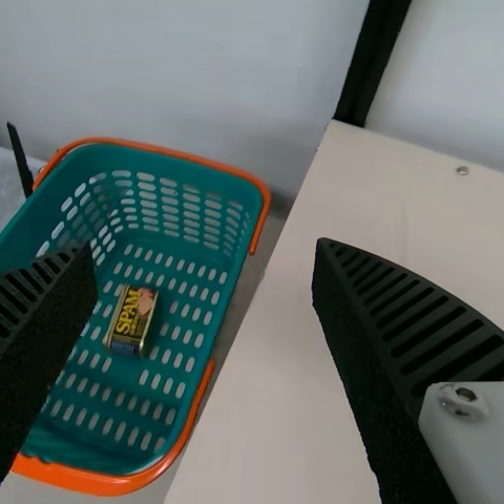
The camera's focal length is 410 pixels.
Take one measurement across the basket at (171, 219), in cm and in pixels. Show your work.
Real size ≈ 39.4 cm
Edge pixels: (35, 478), (151, 146)
Size in the image = √((151 - 35)² + (478 - 146)²) = 352 px
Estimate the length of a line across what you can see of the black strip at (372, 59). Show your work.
Real size ≈ 3.7 cm
Edge pixels: (354, 53), (386, 65)
Size in the image = √((386 - 354)² + (65 - 53)²) = 34 px
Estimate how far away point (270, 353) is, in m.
0.361
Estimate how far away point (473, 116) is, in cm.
49.8
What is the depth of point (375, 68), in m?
0.453
